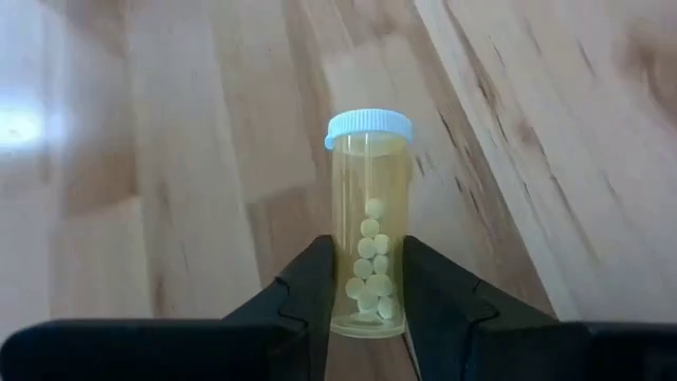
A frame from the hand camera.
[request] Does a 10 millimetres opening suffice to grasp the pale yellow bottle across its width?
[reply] no
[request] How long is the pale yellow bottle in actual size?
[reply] 66 millimetres.
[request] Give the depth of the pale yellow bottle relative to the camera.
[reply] 102 millimetres from the camera.
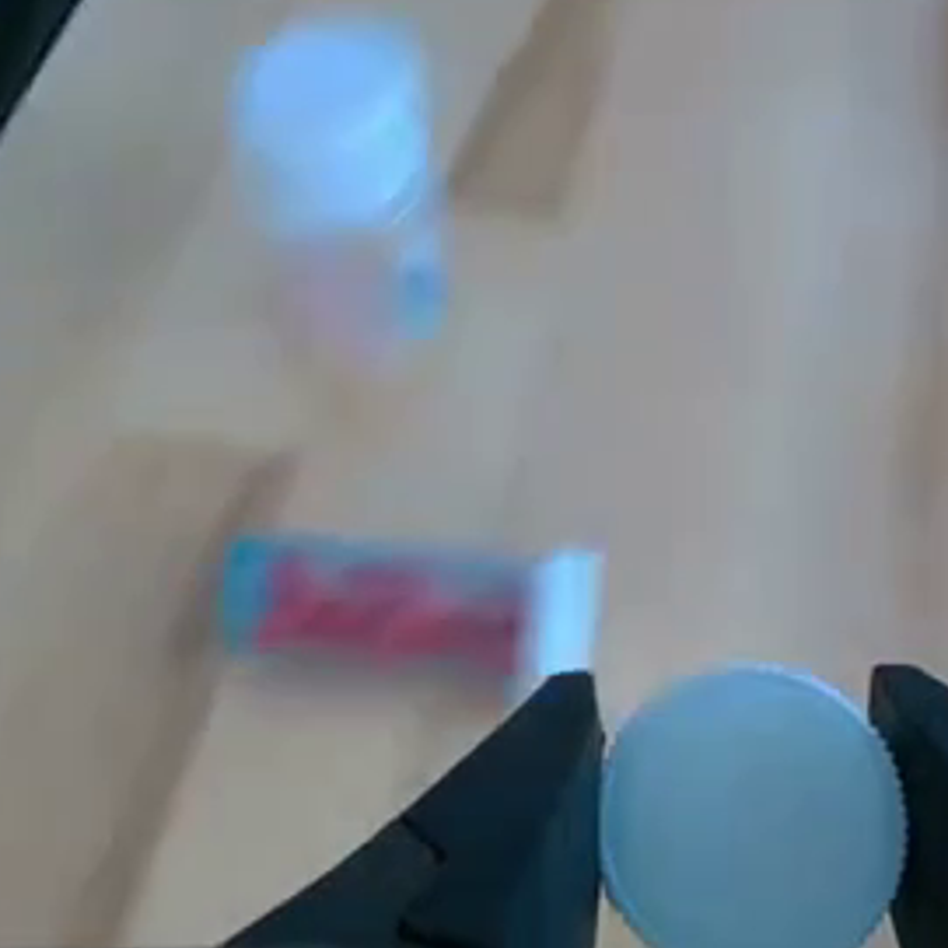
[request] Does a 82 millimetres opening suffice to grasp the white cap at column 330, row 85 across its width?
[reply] yes
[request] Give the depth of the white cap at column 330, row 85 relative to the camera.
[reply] 192 millimetres from the camera.
